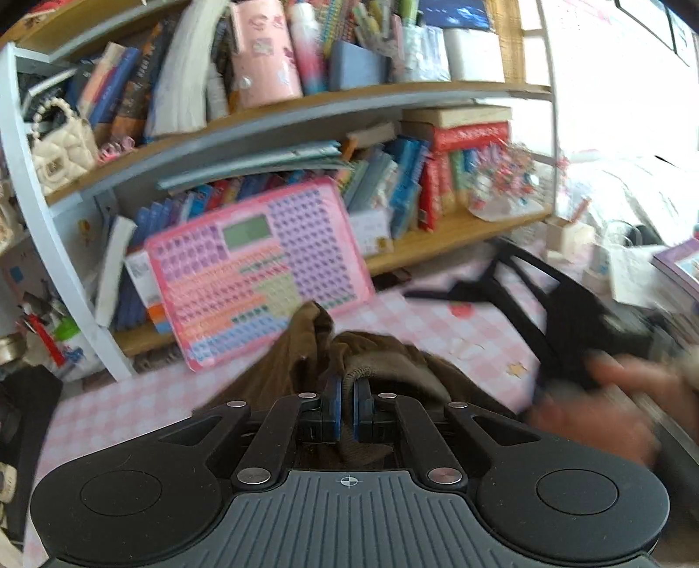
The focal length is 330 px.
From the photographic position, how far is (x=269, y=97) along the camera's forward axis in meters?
0.35

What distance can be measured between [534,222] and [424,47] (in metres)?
0.44

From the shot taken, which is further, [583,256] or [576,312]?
[583,256]

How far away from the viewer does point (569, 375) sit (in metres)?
0.15

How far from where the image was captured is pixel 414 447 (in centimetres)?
7.0

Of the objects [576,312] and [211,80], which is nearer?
[576,312]

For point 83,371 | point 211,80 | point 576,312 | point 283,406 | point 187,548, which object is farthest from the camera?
point 83,371

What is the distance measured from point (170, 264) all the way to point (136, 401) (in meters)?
0.22

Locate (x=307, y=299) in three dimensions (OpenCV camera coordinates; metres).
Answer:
(-0.065, -0.004, 0.491)

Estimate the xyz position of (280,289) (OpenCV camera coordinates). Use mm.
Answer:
(-104, -18, 479)

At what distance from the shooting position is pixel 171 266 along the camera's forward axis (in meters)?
0.43

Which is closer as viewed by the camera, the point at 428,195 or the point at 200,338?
the point at 200,338

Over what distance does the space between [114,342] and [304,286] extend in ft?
1.11

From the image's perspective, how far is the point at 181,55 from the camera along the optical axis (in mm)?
279

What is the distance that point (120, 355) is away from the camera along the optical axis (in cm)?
44.5

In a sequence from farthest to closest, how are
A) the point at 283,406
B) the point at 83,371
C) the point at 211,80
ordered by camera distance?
the point at 83,371 → the point at 211,80 → the point at 283,406

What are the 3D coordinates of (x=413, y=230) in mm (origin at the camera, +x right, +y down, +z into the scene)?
(125, -140, 629)

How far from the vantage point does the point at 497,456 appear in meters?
0.06

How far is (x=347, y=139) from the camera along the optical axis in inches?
20.89

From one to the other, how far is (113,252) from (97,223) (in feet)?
0.84

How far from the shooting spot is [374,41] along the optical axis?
1.214 ft

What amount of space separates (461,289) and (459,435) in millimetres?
106

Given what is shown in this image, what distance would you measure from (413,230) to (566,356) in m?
0.50
